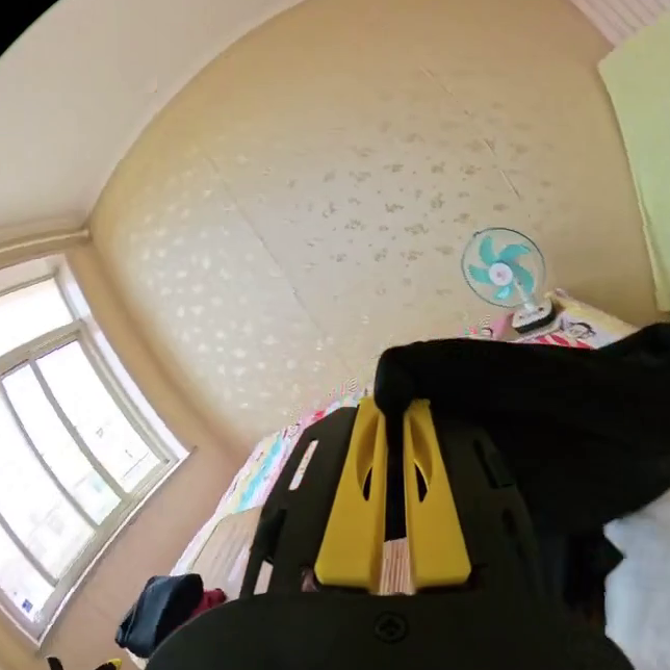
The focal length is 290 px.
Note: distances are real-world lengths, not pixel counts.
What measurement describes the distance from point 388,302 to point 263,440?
136.6 cm

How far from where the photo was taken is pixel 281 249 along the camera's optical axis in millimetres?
1750

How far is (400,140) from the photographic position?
1.405 m

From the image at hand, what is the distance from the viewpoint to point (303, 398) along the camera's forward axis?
1.934 metres

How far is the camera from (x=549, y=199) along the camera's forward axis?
3.940ft

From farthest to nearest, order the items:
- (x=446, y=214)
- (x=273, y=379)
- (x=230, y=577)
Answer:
1. (x=273, y=379)
2. (x=446, y=214)
3. (x=230, y=577)

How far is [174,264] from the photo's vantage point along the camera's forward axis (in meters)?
2.000

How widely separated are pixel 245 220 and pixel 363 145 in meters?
0.812

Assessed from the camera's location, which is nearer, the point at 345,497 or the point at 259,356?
the point at 345,497

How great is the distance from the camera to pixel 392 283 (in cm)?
161.3

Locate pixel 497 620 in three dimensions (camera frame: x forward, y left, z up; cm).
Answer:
(2.9, -2.7, -5.0)

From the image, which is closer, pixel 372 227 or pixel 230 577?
pixel 230 577

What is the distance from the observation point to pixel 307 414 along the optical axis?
1946mm

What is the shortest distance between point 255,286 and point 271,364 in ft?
1.688

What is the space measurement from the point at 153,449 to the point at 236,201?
188.3cm

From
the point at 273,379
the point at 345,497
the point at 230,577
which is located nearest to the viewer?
the point at 345,497

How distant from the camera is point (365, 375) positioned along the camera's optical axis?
5.740 feet

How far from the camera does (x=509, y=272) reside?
114.6 centimetres

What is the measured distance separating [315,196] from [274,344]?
0.936m

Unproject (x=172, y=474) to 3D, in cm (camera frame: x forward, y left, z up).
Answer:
(184.2, 124.8, -94.0)

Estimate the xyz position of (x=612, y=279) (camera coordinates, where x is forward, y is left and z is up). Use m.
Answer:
(1.138, -1.468, 0.408)

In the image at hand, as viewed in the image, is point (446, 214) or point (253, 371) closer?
point (446, 214)

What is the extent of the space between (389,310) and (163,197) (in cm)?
182.1
